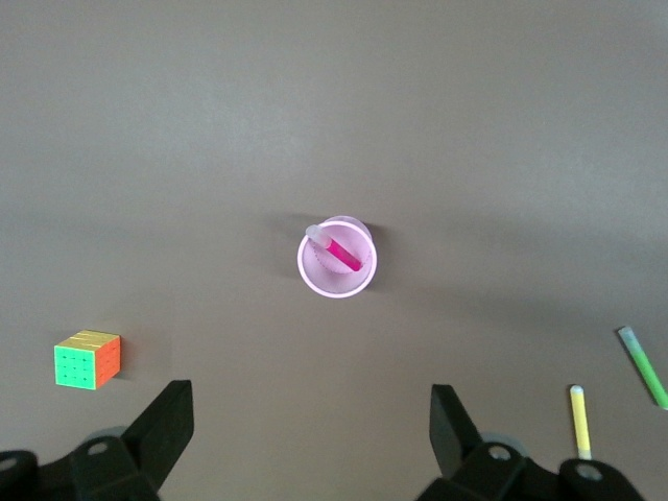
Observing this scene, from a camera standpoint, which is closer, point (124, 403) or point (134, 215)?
point (134, 215)

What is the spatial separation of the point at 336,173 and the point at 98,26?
0.366 metres

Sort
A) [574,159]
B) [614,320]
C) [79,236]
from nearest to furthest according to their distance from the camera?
[574,159]
[614,320]
[79,236]

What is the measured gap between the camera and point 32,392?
64.4 cm

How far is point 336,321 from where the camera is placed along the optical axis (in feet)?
1.898

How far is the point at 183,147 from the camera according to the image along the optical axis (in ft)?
1.795

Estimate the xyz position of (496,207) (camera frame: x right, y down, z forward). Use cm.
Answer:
(20.9, -6.3, 52.9)

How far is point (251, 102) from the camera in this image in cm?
52.8

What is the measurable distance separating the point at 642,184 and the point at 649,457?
394 mm

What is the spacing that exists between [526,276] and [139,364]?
0.582m

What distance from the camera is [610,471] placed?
0.096 meters

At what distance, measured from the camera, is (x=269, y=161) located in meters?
0.541

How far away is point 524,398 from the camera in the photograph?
578 millimetres

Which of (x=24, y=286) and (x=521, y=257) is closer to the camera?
(x=521, y=257)

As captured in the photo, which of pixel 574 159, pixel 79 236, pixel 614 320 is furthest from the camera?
pixel 79 236

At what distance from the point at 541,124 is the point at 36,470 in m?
0.565

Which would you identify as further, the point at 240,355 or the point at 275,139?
the point at 240,355

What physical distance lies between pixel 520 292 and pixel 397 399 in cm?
23.2

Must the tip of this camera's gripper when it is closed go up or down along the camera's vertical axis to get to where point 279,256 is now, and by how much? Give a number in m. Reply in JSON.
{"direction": "up", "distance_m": 0.060}

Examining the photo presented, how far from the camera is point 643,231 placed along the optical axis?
519mm

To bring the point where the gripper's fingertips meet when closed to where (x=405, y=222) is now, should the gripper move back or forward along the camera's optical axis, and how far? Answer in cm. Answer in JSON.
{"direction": "forward", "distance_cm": 37.8}

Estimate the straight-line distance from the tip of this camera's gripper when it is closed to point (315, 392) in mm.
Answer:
462

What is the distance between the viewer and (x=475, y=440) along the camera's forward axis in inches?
4.55

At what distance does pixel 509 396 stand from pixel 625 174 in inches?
13.15

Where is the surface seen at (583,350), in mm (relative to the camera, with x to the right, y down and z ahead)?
(343, 132, 557)

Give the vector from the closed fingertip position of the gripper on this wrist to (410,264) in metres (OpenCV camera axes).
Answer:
(0.111, -0.049, 0.389)

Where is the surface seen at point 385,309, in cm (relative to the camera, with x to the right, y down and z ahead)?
(6.8, 7.6, 56.9)
